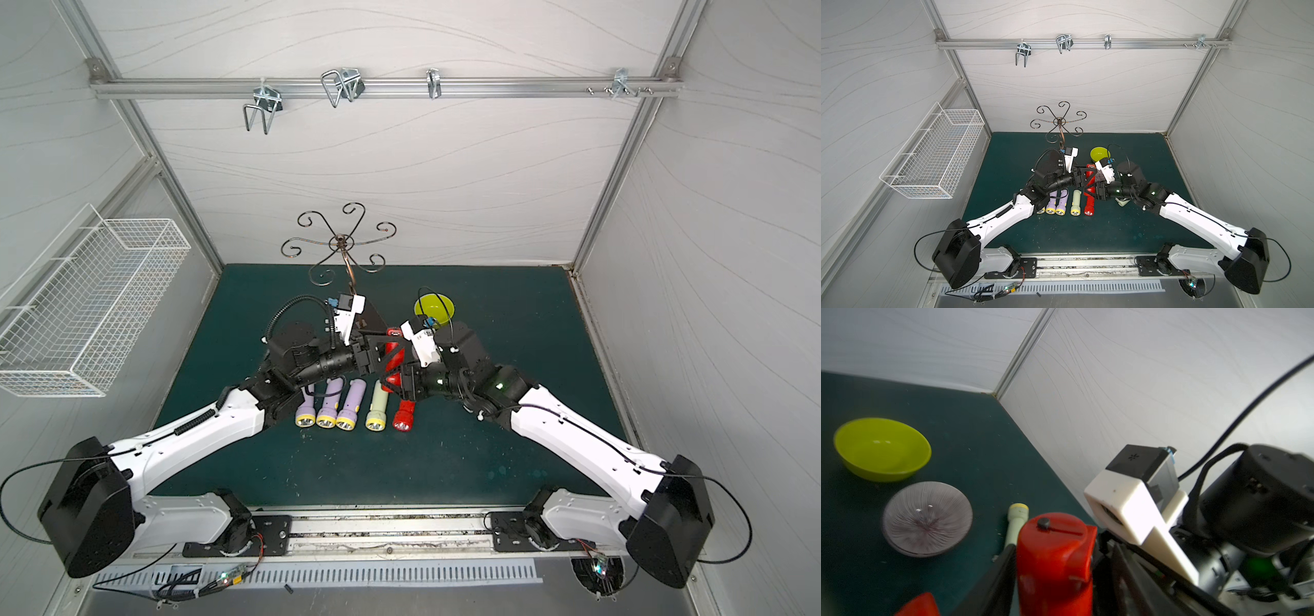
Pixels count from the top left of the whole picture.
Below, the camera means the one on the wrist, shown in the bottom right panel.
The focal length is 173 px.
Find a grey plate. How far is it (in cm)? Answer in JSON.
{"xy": [927, 518], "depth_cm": 29.3}
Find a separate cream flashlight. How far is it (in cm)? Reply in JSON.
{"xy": [1017, 521], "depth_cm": 38.9}
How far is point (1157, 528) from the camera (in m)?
0.091
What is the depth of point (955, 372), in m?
0.561
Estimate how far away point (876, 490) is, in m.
0.280
